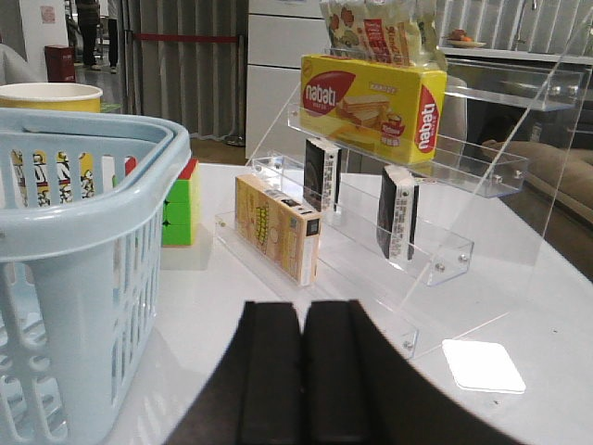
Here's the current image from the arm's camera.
The spot at pixel 372,328 closer than the spot at pixel 451,179? (Y/N) Answer: Y
Depth to the spot at pixel 482,349, please. Measure in m. Answer: 0.428 m
Next: the spot at pixel 145,165 or the spot at pixel 187,341, which is closer to the camera? Answer: the spot at pixel 145,165
